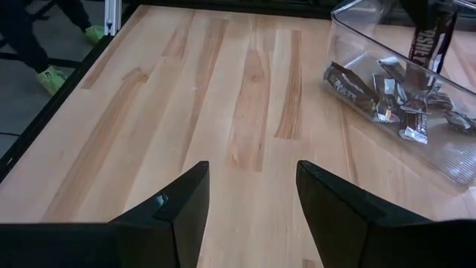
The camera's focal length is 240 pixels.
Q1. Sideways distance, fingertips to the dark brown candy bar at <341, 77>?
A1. Estimate: 12.6 cm to the right.

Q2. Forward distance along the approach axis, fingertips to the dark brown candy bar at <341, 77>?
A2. 22.8 cm along the approach axis.

